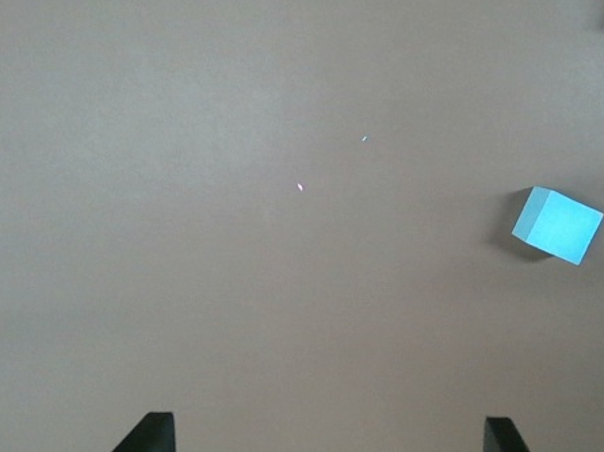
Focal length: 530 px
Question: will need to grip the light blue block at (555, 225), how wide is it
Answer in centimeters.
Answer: 7.6

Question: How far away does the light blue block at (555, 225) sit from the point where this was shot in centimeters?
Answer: 53.3

